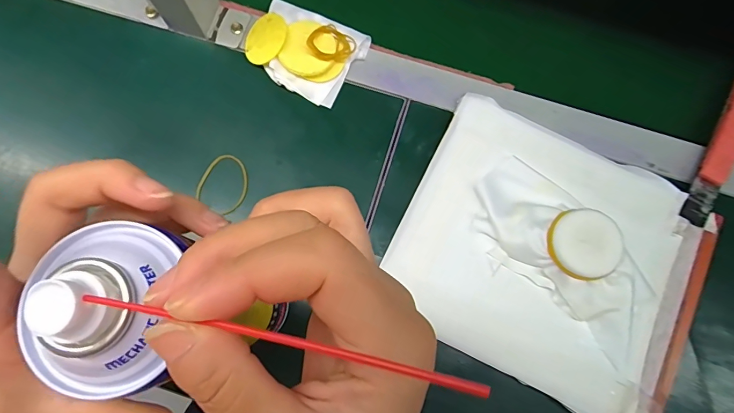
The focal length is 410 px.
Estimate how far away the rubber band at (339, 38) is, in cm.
38.1
